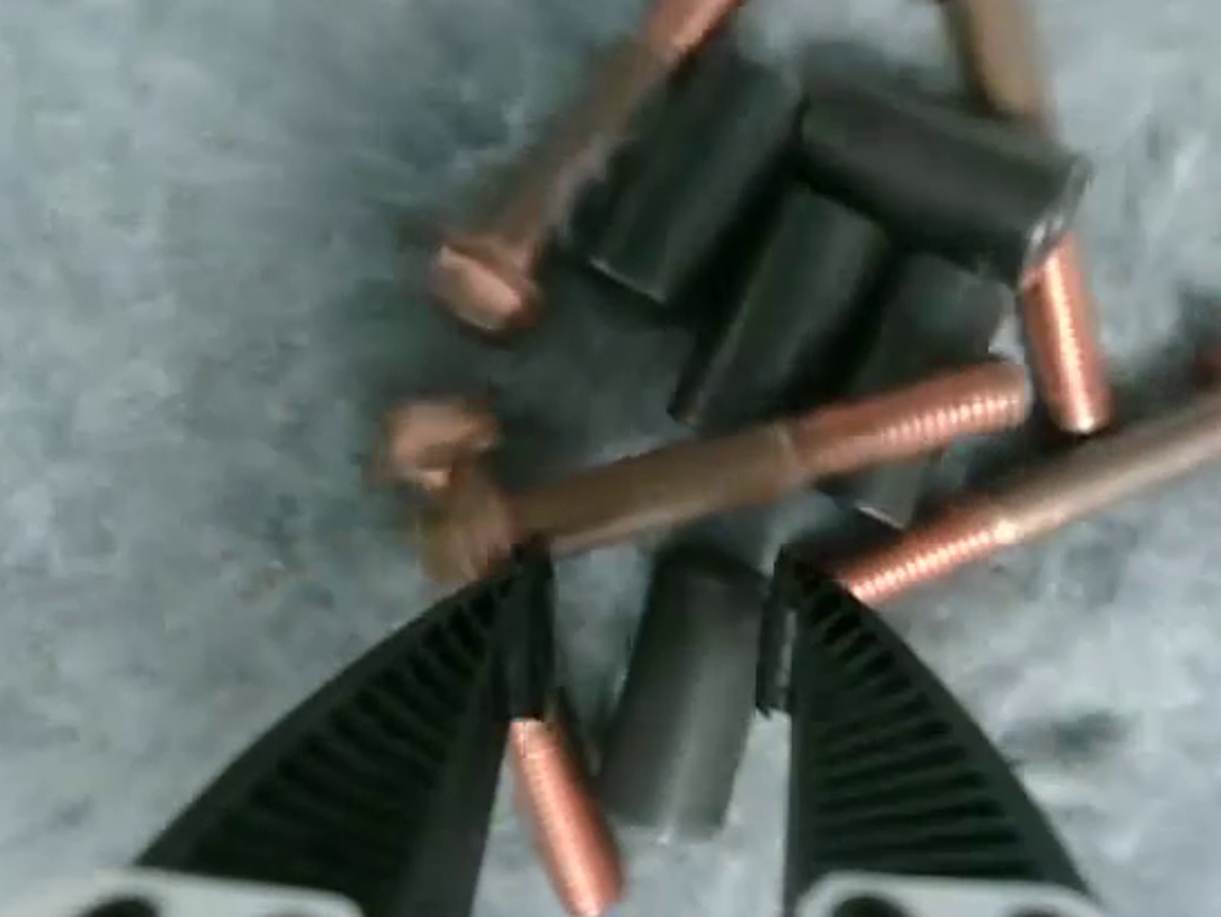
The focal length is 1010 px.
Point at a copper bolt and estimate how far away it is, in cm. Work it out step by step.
Pixel: (687, 479)
Opposite edges: (423, 536), (1024, 376)
Size in pixels = sqrt((1024 - 423)^2 + (536 - 376)^2) = 622 px
Physical size: about 8.1 cm
Distance from the camera = focal length * physical size / size in pixels = 1010 * 8.1 / 622 = 13.2 cm
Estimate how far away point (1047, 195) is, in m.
0.126
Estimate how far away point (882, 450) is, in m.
0.127
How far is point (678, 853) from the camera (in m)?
0.142
